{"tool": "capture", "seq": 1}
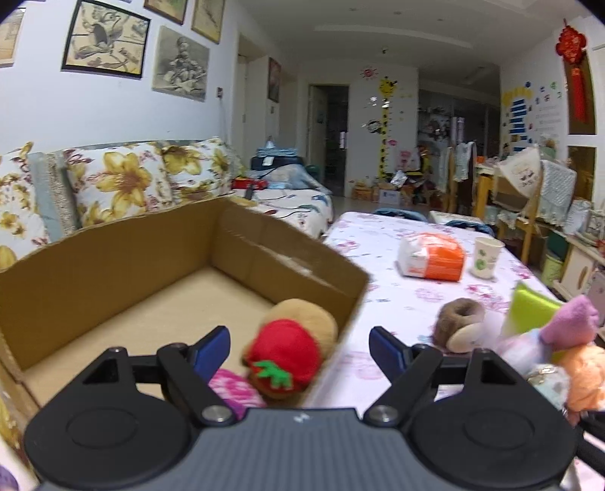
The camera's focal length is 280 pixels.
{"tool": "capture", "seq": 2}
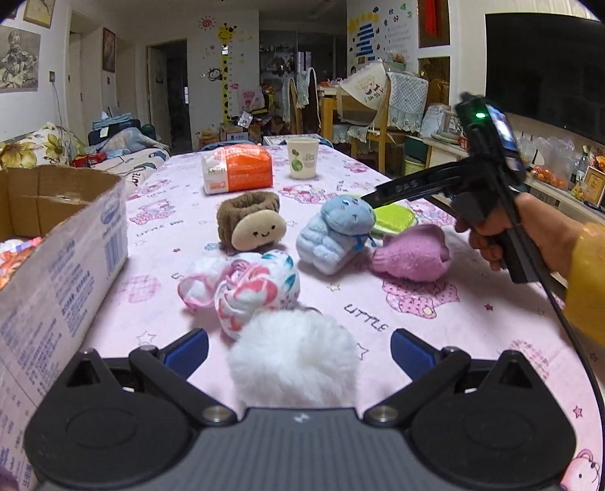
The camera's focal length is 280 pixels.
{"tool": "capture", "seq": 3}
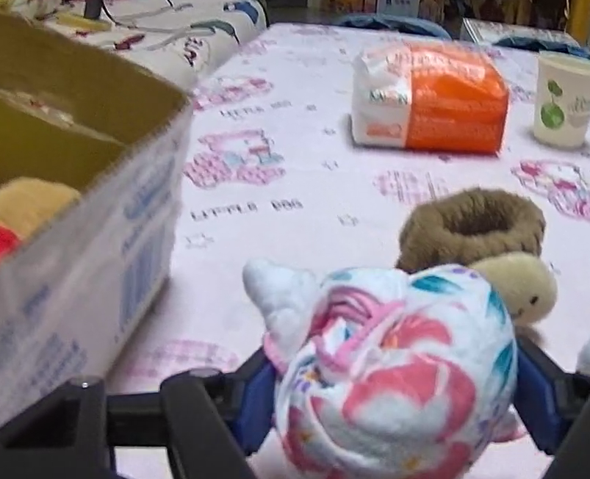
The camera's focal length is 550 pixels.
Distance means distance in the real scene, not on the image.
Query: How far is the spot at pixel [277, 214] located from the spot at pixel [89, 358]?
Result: ~0.16 m
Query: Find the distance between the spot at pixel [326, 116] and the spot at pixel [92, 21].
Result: ~1.03 m
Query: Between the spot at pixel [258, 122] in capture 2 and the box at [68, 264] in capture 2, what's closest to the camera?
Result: the box at [68, 264] in capture 2
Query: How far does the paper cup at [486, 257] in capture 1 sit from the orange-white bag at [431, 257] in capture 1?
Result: ~0.14 m
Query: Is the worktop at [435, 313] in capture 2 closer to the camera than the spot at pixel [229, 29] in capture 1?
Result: yes
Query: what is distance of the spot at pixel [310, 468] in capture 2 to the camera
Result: ~0.04 m
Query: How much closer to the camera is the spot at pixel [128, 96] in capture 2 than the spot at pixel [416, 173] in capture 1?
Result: 0.92 m
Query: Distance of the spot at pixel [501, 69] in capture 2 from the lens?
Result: ~0.96 m
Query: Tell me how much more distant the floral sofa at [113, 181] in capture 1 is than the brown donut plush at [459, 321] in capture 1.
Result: ~0.47 m
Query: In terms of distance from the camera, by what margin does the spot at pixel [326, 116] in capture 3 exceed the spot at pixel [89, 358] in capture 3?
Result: ~0.29 m
